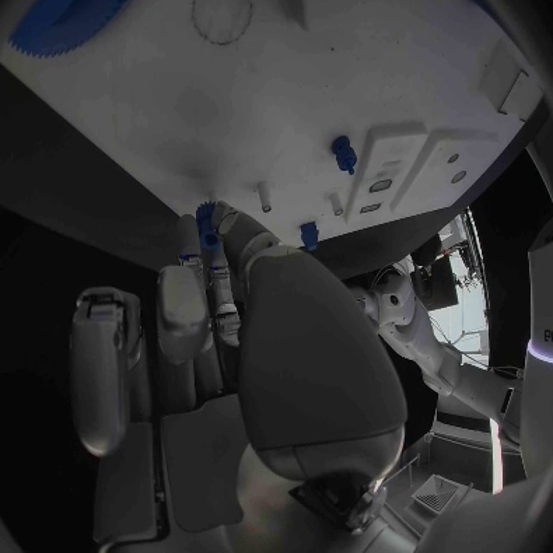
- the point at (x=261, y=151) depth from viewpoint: 11.4 centimetres
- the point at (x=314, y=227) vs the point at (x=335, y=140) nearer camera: the point at (x=335, y=140)
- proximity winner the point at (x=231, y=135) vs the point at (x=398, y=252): the point at (x=231, y=135)
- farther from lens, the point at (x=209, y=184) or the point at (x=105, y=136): the point at (x=209, y=184)
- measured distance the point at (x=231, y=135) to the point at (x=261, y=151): 2.4 centimetres
